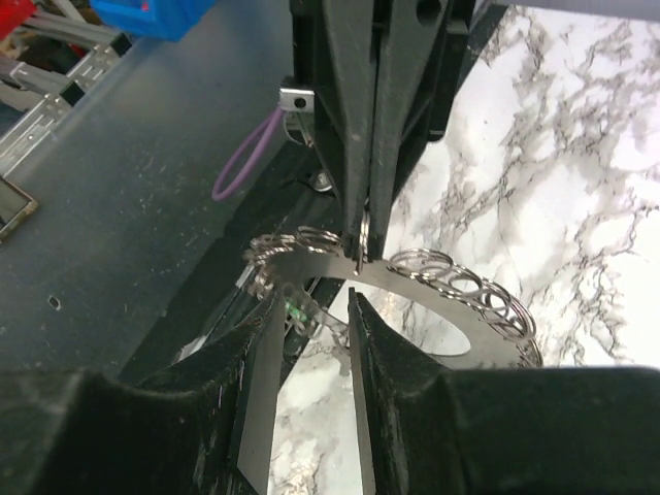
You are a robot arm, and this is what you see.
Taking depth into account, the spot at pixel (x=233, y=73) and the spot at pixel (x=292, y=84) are 0.441 m apart.
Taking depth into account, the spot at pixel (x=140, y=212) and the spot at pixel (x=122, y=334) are 0.152 m apart.
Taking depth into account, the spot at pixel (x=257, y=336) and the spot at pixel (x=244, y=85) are 0.527 m apart.
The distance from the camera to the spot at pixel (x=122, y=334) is 0.415 m.
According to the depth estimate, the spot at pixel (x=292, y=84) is 0.186 m from the camera.
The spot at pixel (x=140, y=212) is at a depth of 0.488 m.
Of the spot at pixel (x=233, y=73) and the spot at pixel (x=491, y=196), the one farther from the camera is the spot at pixel (x=233, y=73).
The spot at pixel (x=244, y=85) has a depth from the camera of 0.555 m.
